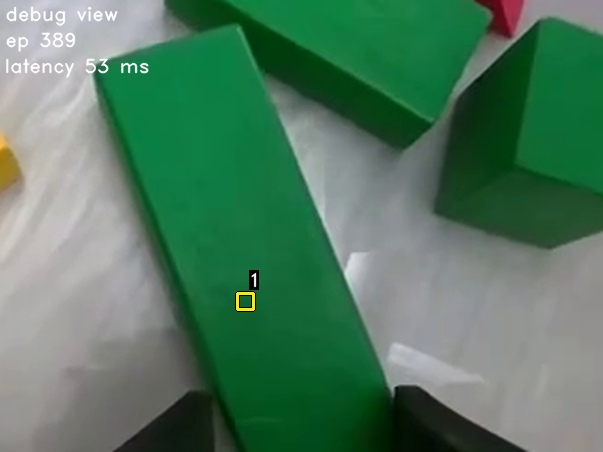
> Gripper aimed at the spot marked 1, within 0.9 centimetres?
nope
